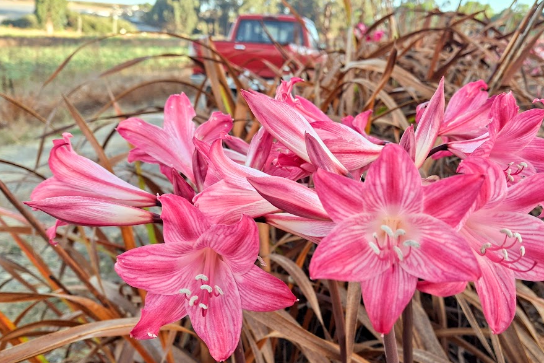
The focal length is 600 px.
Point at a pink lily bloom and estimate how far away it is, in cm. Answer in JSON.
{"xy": [386, 236], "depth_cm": 31.7}
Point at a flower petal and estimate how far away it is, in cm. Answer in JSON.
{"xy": [93, 212], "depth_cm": 35.9}
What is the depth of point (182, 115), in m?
0.425
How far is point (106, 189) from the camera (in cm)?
38.9
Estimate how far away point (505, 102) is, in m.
0.335
